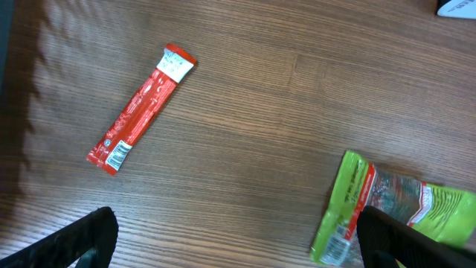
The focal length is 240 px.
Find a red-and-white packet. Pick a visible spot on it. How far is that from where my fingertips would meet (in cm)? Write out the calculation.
Where the fingertips would meet: at (236, 219), depth ≈ 9.5 cm
Red-and-white packet: at (108, 153), depth ≈ 25.2 cm
Forward = object depth - fingertip depth = 25.2 - 9.5 = 15.7 cm
Right of the fingertips ≈ -13.6 cm
Down from the fingertips ≈ -1.3 cm
Total distance = √(forward² + right² + down²) = √(15.7² + (-13.6)² + (-1.3)²) = 20.8 cm
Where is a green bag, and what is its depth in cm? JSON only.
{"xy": [433, 208], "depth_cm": 28.6}
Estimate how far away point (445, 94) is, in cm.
29.6
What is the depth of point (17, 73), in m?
0.241
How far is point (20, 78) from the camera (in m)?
0.242
